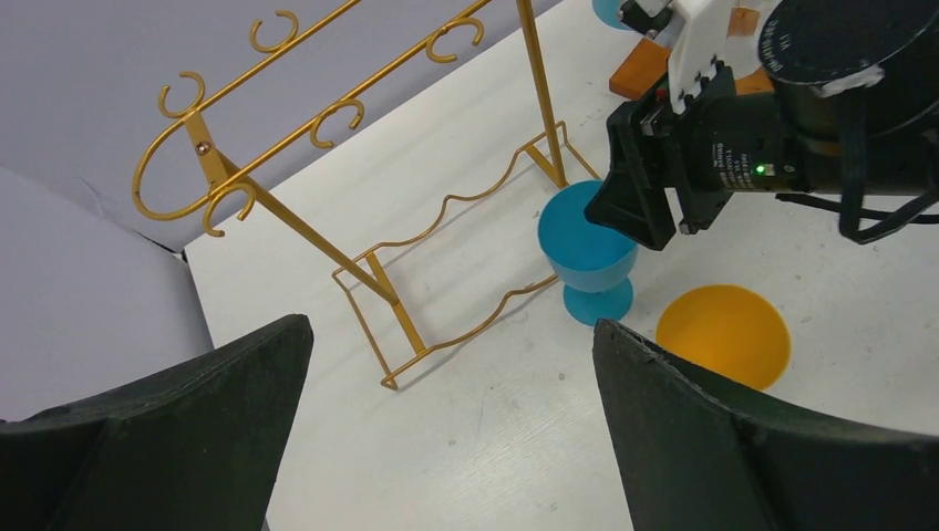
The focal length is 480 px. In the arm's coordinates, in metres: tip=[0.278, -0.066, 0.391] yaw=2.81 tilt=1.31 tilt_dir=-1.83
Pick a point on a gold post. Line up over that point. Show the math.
Gold post: pixel (543, 87)
Spot straight below the gripper: (557, 436)
Offset right in the picture ≈ 0.022 m (measured in the arm's xy plane; from this camera angle, the point appears left of the landing spot)
Offset up in the picture ≈ 0.260 m
Picture right, in the arm's axes = (cos(yaw), sin(yaw)) = (cos(2.81), sin(2.81)) = (-0.946, 0.326)
Picture up, in the arm's axes = (-sin(yaw), cos(yaw)) = (-0.326, -0.946)
Move = offset right * picture right + offset up * picture up = 0.022 * (-0.946, 0.326) + 0.260 * (-0.326, -0.946) = (-0.106, -0.239) m
New position = tip + move = (0.278, -0.066) + (-0.106, -0.239) = (0.172, -0.305) m
Distance to move = sqrt((-0.106)^2 + (-0.239)^2) = 0.261 m
Lined up already (within 0.02 m)? 0.261 >= 0.02, so no
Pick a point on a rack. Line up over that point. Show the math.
Rack: pixel (229, 179)
Spot straight below the gripper: (557, 436)
Offset right in the picture ≈ -0.148 m
Offset up in the picture ≈ 0.111 m
Picture right, in the arm's axes = (cos(yaw), sin(yaw)) = (cos(2.81), sin(2.81)) = (-0.946, 0.326)
Picture up, in the arm's axes = (-sin(yaw), cos(yaw)) = (-0.326, -0.946)
Move = offset right * picture right + offset up * picture up = -0.148 * (-0.946, 0.326) + 0.111 * (-0.326, -0.946) = (0.104, -0.153) m
New position = tip + move = (0.278, -0.066) + (0.104, -0.153) = (0.382, -0.219) m
Distance to move = sqrt(0.104^2 + (-0.153)^2) = 0.185 m
Lined up already (within 0.02 m)? 0.185 >= 0.02, so no
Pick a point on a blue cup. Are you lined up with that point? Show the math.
Blue cup: pixel (591, 253)
Spot straight below the gripper: (557, 436)
Offset right in the picture ≈ 0.049 m
Offset up in the picture ≈ 0.122 m
Picture right, in the arm's axes = (cos(yaw), sin(yaw)) = (cos(2.81), sin(2.81)) = (-0.946, 0.326)
Picture up, in the arm's axes = (-sin(yaw), cos(yaw)) = (-0.326, -0.946)
Move = offset right * picture right + offset up * picture up = 0.049 * (-0.946, 0.326) + 0.122 * (-0.326, -0.946) = (-0.086, -0.099) m
New position = tip + move = (0.278, -0.066) + (-0.086, -0.099) = (0.192, -0.165) m
Distance to move = sqrt((-0.086)^2 + (-0.099)^2) = 0.131 m
Lined up (within 0.02 m)? 0.131 >= 0.02, so no
